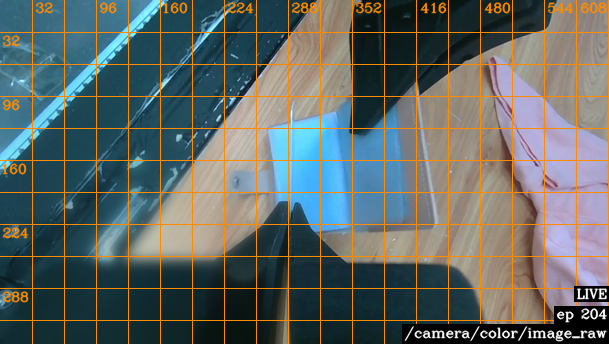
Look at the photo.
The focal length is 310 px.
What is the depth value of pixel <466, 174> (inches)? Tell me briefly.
Estimated at 13.9 inches.
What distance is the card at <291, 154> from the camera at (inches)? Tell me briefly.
It's about 10.3 inches away.
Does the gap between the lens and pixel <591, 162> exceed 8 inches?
yes
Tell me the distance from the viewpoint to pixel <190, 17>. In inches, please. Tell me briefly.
12.6 inches.
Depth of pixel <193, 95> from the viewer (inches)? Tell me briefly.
It's roughly 12.1 inches from the lens.
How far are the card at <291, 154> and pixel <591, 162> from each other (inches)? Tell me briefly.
They're about 14.8 inches apart.
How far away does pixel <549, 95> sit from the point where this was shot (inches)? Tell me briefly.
Maybe 16.0 inches.
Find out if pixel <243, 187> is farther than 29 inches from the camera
no
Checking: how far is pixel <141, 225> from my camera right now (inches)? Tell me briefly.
Roughly 10.7 inches from the viewpoint.
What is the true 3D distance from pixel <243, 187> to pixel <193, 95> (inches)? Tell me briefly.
About 4.2 inches apart.
